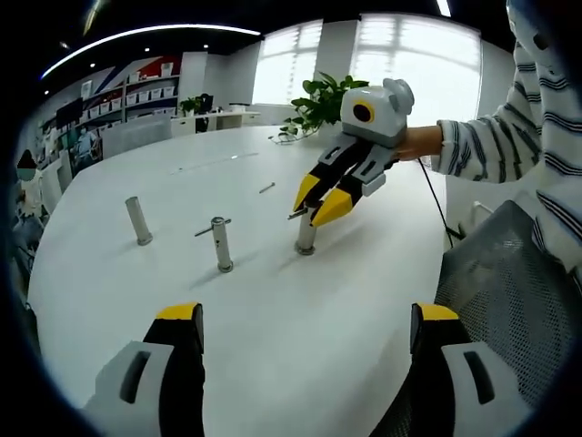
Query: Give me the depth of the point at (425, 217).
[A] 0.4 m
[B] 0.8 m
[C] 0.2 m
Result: A
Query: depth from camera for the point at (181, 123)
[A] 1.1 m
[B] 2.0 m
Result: B
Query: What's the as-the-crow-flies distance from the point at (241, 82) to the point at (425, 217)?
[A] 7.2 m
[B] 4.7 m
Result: B
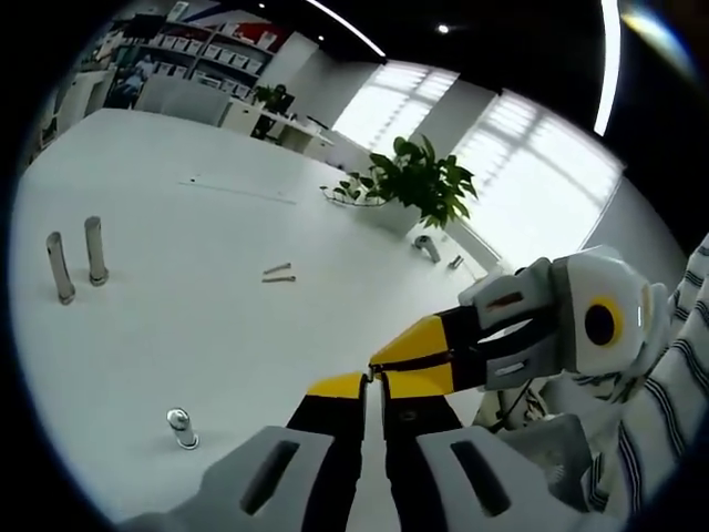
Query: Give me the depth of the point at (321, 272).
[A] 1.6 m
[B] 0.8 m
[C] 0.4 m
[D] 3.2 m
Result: C
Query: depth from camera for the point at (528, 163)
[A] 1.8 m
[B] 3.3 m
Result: A
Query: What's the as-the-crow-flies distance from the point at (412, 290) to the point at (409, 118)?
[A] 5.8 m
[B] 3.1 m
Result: B
